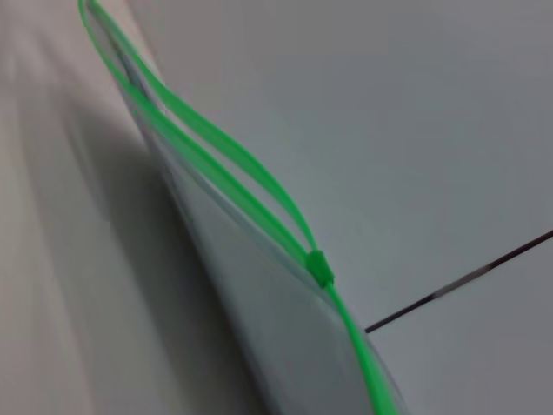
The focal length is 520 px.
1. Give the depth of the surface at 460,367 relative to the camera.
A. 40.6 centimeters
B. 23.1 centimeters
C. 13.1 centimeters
A
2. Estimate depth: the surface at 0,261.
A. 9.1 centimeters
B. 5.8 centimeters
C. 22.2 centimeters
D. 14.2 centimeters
C
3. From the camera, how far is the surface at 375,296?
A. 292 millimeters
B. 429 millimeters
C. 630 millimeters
B
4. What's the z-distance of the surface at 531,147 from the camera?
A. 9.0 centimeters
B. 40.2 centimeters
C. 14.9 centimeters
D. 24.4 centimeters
B
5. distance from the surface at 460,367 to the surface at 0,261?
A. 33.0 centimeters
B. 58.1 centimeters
A
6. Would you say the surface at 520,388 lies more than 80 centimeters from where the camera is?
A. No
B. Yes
A
